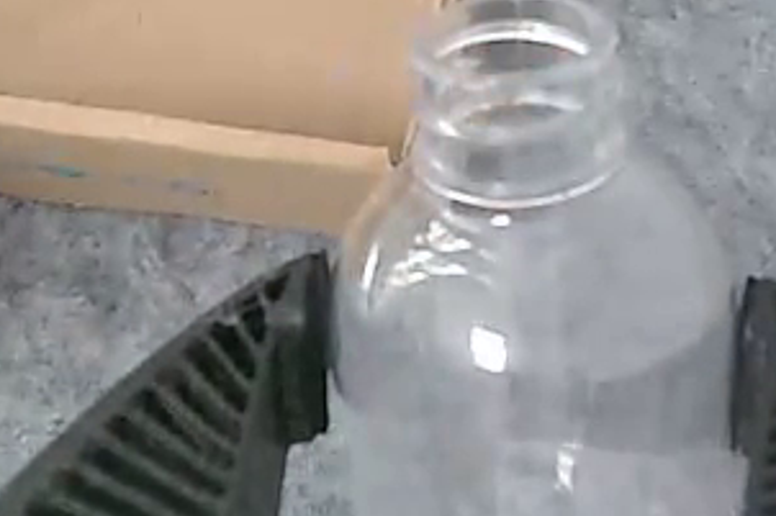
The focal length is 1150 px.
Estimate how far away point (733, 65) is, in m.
0.273
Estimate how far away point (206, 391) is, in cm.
11.1
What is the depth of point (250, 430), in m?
0.108
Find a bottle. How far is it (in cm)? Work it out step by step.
Pixel: (533, 288)
Edges: (337, 383), (732, 350)
Apparent span = sqrt((732 - 337)^2 + (383 - 350)^2) = 396 px
Actual span: about 4.4 cm
Depth = focal length * actual span / apparent span = 1150 * 4.4 / 396 = 12.8 cm
